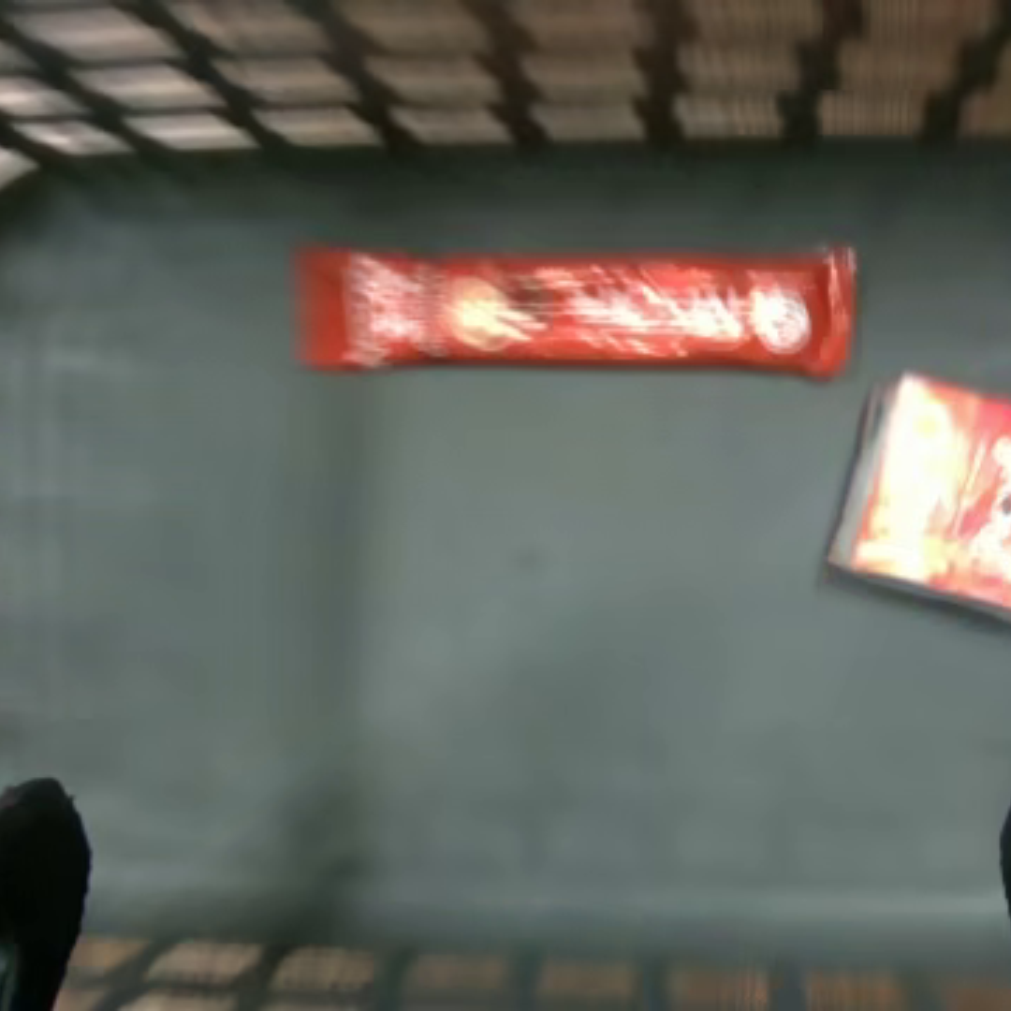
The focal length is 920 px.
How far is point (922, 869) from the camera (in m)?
0.263
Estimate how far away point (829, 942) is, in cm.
26.4
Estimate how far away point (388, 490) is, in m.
0.270
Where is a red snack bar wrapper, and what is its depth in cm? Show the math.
Location: (563, 310)
Edge pixels: (304, 315), (852, 313)
Apparent size = √((852 - 304)² + (315 - 313)²) = 548 px
Actual size ≈ 15.7 cm
Depth = focal length × actual size / apparent size = 920 × 15.7 / 548 = 26.4 cm
